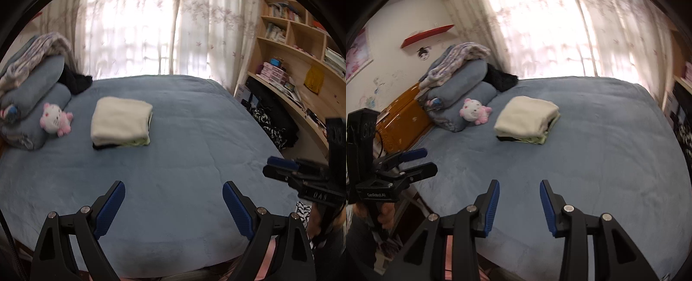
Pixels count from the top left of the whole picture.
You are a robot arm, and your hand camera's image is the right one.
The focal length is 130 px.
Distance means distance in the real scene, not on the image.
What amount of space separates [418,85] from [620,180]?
1.659 meters

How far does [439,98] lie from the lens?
2.586ft

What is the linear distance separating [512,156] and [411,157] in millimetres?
453

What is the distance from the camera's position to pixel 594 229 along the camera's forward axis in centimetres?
6.4

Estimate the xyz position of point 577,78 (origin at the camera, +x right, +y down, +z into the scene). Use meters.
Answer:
(0.553, -0.670, 1.049)

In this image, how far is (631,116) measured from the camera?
540 mm

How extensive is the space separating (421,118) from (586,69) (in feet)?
5.648

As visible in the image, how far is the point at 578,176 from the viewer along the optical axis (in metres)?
0.445

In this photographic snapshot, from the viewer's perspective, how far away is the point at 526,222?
376 millimetres

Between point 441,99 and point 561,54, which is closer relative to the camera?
point 441,99

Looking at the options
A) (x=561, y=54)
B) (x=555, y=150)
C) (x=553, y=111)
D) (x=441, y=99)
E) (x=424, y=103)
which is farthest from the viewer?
(x=561, y=54)

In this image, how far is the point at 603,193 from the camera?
362 millimetres

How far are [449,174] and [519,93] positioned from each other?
85.7 cm

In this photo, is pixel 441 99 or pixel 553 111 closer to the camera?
pixel 553 111

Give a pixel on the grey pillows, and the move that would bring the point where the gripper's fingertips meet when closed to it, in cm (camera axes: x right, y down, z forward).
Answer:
(463, 95), offset (-46.2, -47.3, 82.1)

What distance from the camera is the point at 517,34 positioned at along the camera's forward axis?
1012 mm

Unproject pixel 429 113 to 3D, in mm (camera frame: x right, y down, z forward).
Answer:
(-830, -324, 989)

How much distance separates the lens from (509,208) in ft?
1.404
